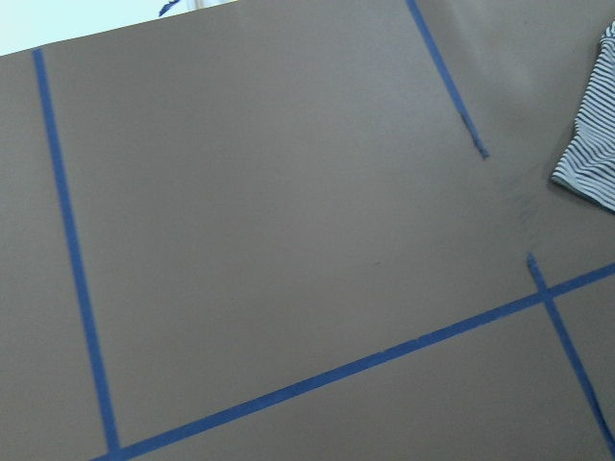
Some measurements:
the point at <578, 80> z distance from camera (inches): 19.6
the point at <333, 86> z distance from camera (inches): 18.5
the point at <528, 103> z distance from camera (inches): 19.0
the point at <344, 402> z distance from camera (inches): 15.2
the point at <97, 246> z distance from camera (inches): 15.9
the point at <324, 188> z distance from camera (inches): 17.2
